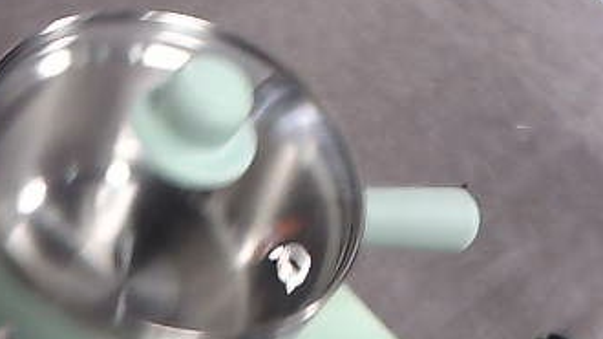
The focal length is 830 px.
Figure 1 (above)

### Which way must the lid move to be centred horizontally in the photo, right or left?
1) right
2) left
1

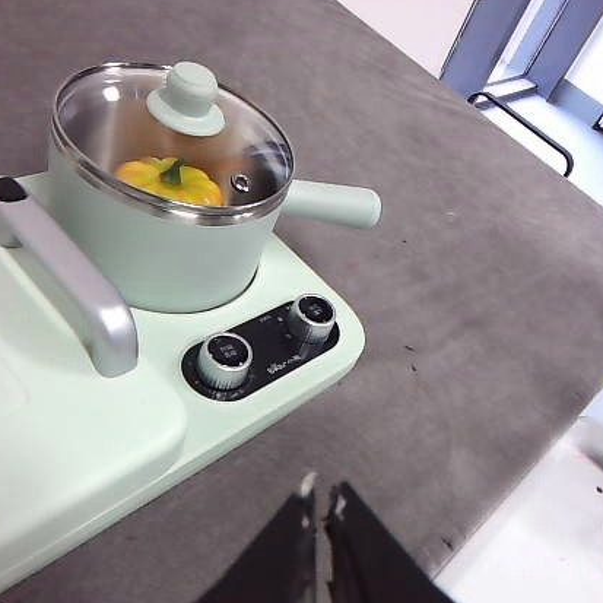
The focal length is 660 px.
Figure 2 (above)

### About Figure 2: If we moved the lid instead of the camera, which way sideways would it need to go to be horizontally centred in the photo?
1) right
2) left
1

